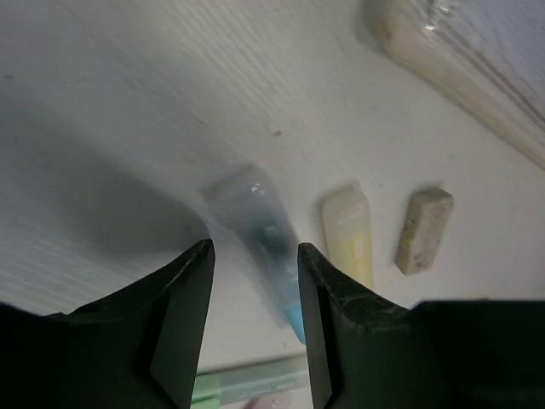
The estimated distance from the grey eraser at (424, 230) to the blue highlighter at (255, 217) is 11 centimeters.
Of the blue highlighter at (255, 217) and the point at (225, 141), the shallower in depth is the point at (225, 141).
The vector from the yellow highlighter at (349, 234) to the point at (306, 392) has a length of 17 centimeters.
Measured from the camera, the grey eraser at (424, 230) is 20 centimeters away.
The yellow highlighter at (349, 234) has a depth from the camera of 18 centimeters.
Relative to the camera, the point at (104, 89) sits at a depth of 11 centimeters.
